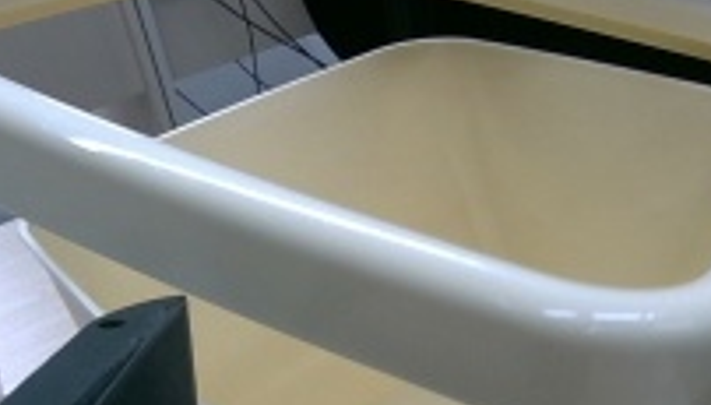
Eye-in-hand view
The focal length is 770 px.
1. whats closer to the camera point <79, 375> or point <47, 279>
point <79, 375>
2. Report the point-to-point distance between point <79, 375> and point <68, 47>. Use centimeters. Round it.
173
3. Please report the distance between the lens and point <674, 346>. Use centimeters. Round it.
8
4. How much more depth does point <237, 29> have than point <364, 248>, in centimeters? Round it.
172
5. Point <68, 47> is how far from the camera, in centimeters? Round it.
168
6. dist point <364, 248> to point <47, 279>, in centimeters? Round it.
41
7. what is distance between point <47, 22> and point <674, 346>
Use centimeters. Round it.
173
